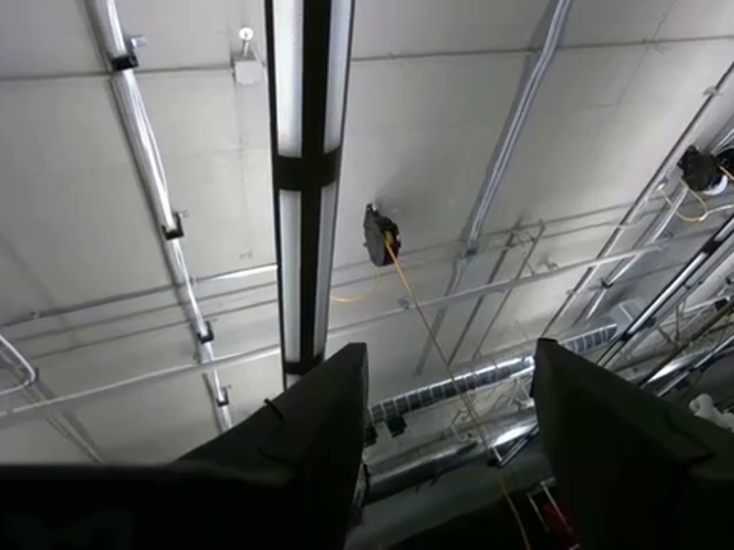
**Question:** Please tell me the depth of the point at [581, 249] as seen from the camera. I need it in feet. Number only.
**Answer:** 11.6

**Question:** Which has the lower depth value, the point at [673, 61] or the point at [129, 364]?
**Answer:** point at [673, 61]

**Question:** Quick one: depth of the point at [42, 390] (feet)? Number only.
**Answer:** 9.1

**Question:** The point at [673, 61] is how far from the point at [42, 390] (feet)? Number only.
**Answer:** 12.3

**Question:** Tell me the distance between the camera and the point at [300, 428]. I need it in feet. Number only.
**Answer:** 0.2

